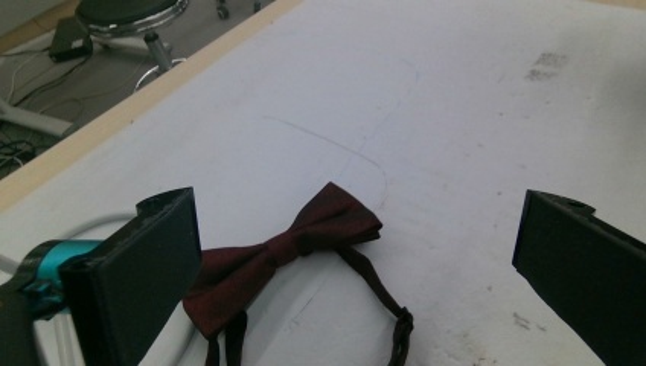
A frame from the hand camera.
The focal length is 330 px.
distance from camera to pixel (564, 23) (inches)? Close to 13.5 in.
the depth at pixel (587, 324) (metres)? The depth is 0.071 m.
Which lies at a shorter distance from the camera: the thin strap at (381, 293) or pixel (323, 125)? The thin strap at (381, 293) is nearer.
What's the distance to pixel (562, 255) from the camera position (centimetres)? 7.7 cm or so.
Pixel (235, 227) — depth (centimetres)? 22.9 cm from the camera.
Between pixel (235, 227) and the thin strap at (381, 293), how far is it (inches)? Looks like 4.2 in.
